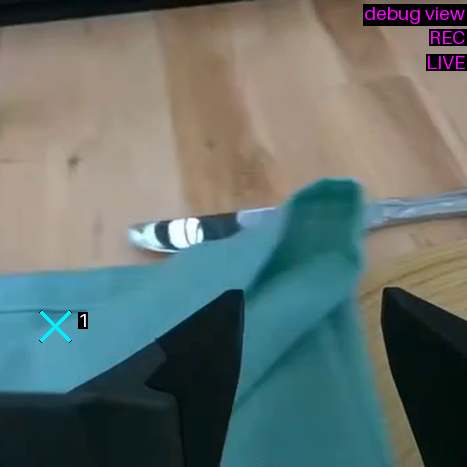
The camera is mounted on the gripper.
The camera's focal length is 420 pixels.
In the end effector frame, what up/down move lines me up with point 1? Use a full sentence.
Aligning the fingers with point 1, as seen in the wrist camera, takes a vertical move of 2.6 cm down.
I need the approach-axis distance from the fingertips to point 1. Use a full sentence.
Moving straight along its axis, the tool tip reaches the level of point 1 after 3.4 cm.
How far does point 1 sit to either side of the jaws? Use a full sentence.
To be in line with point 1, the fingertips should slide 9.0 cm left.
